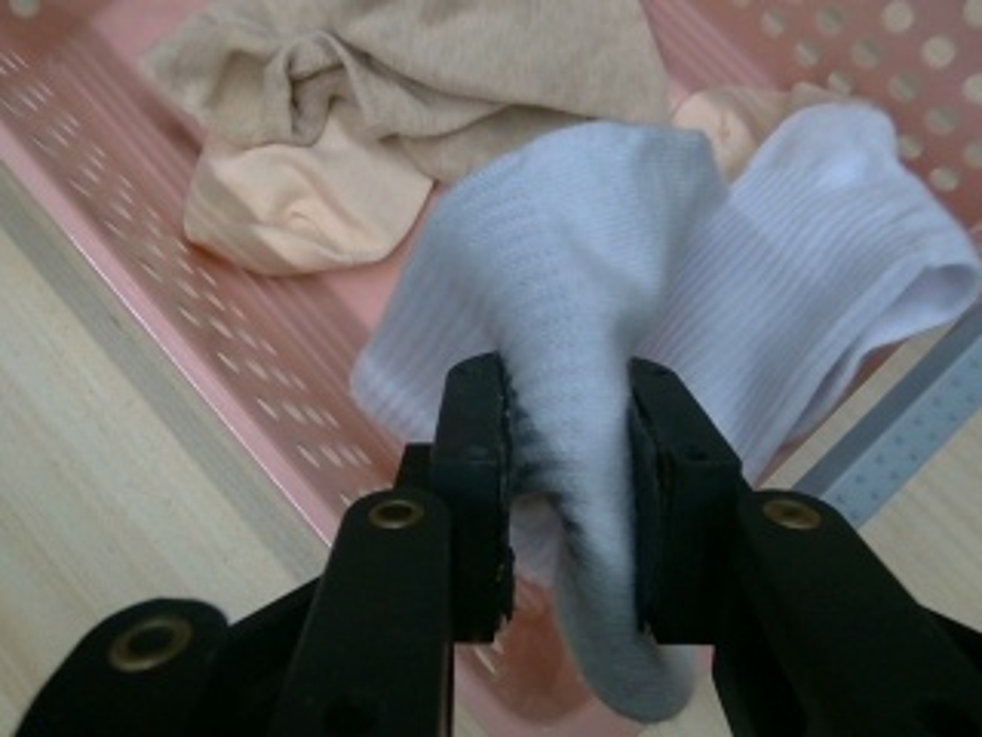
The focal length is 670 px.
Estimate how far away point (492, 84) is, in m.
0.208
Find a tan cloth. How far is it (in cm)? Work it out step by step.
Location: (464, 75)
Edge pixels: (164, 90), (667, 90)
Apparent size = 667 - 164 = 503 px
Physical size ~ 16.6 cm
Depth = focal length * physical size / apparent size = 670 * 16.6 / 503 = 22.1 cm
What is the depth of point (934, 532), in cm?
21.6
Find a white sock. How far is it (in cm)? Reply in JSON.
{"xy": [538, 274], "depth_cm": 10.2}
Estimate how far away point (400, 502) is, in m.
0.073
